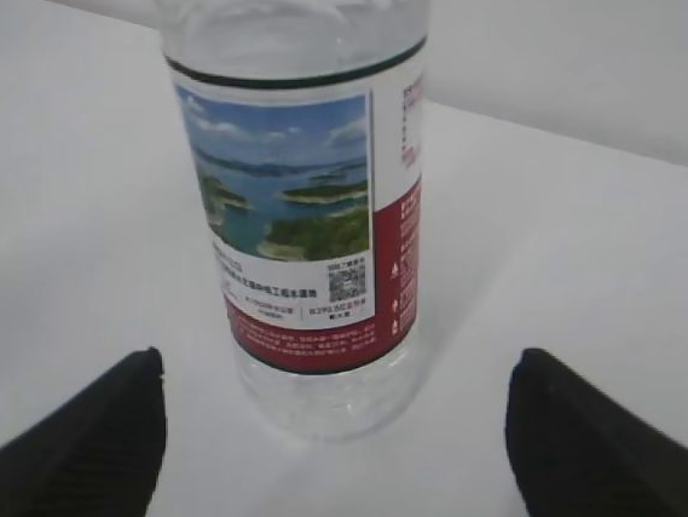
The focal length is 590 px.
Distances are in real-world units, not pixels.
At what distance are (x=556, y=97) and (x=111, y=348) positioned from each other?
290 millimetres

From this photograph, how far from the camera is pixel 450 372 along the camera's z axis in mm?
221

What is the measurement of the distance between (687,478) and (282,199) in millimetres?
98

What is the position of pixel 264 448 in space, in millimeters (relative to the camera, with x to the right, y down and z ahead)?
(-27, 63, 199)

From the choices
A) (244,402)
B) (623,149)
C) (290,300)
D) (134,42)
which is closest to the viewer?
(290,300)

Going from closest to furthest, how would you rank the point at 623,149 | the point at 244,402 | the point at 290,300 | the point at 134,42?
the point at 290,300, the point at 244,402, the point at 623,149, the point at 134,42

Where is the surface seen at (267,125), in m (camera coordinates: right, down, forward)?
(-0.017, -0.029, 0.131)

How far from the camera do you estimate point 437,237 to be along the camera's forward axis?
0.29 metres

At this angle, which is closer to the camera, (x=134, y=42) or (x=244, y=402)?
(x=244, y=402)

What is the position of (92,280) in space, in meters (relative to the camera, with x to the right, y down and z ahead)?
(-0.117, 0.010, 0.276)

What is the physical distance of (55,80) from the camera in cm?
47.7

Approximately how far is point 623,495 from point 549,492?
2.0cm

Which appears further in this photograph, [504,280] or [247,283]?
[504,280]

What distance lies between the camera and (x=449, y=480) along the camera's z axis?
18.7 centimetres

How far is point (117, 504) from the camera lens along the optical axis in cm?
8.8

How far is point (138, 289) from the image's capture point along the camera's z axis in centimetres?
26.8

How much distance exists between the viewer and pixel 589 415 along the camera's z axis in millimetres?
86

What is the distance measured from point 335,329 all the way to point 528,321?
106 mm

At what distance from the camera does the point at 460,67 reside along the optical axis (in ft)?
1.30

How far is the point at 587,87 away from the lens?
35.2 cm

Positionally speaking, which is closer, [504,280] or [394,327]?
[394,327]

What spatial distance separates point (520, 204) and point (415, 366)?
0.13m

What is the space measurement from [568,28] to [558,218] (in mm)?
121
